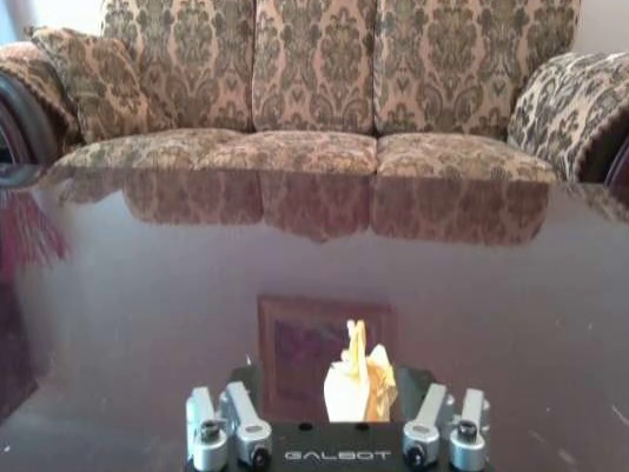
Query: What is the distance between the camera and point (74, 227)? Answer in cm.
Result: 54.4 centimetres.
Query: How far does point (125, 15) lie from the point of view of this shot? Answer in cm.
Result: 177.6 centimetres.
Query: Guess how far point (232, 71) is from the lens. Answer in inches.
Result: 68.2 inches.
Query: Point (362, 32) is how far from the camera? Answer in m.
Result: 1.656 metres.
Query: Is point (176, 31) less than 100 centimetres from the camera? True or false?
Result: False.
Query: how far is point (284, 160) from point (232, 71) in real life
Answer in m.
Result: 0.760 metres.
